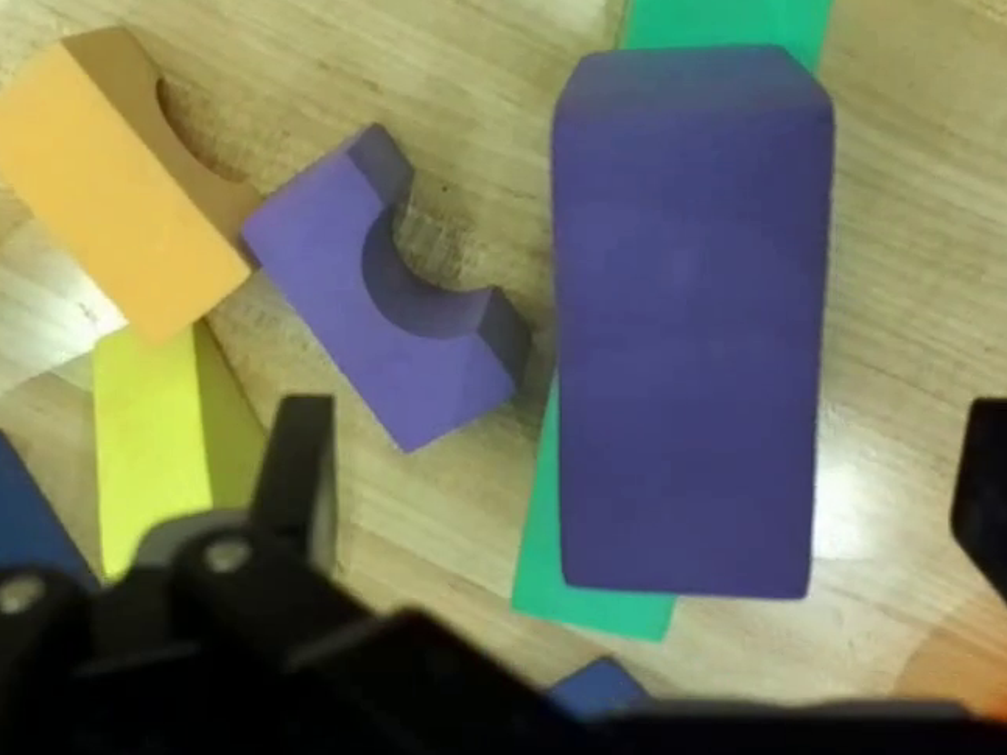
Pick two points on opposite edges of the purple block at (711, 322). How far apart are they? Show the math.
Actual size ≈ 3.5 cm
Edges: (561, 322), (822, 322)
Size in the image = 822 - 561 = 261 px
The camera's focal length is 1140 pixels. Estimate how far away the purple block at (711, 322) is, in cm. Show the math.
Depth = focal length · actual size / size in the image = 1140 · 3.5 / 261 = 15.3 cm
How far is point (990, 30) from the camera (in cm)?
27.9
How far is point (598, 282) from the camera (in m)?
0.157
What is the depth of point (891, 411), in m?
0.315
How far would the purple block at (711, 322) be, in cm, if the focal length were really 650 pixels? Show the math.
Depth = focal length · actual size / size in the image = 650 · 3.5 / 261 = 8.7 cm
